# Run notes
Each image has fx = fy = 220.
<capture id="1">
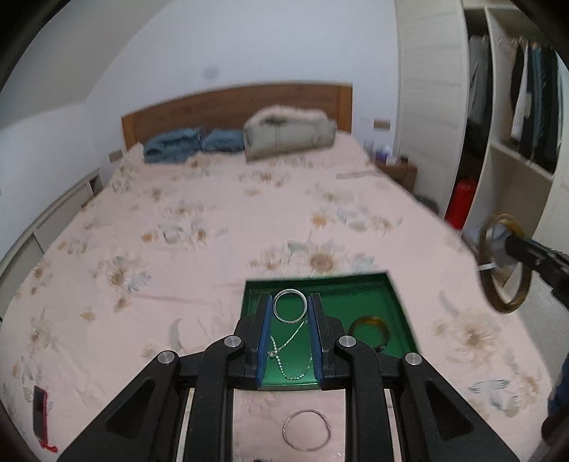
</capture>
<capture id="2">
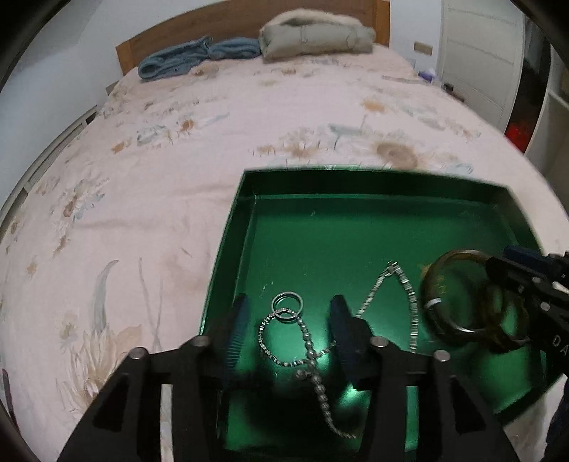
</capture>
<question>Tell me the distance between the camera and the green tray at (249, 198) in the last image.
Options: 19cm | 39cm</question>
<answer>19cm</answer>
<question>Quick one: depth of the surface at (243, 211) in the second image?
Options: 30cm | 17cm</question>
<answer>17cm</answer>
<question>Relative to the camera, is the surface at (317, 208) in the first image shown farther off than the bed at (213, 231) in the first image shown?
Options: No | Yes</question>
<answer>Yes</answer>
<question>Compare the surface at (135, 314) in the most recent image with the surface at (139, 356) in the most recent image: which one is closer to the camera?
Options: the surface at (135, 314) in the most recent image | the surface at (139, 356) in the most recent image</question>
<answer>the surface at (139, 356) in the most recent image</answer>
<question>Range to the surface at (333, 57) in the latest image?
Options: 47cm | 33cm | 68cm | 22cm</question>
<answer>68cm</answer>
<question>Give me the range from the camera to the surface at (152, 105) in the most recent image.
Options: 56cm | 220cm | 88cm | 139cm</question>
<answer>56cm</answer>
